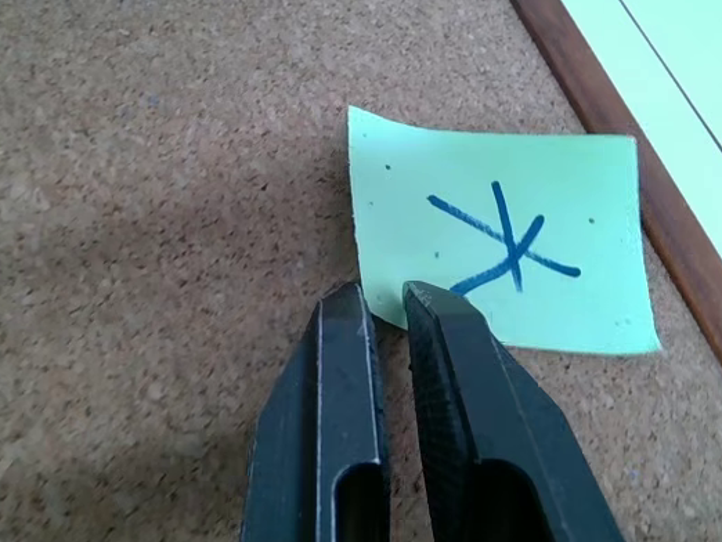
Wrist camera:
Q: what depth is the spot at pixel [140, 89] at
Report lengths in m. Just the number.
A: 0.114
Q: At what distance from the camera does the spot at pixel [281, 274] appear (m)? Just the number.
A: 0.107
Q: Which sits further from the lens, the spot at pixel [519, 195] or the spot at pixel [33, 51]?
A: spot at pixel [519, 195]
Q: Compare the spot at pixel [262, 443] with the spot at pixel [183, 78]: which one is closer to the camera?
A: spot at pixel [262, 443]
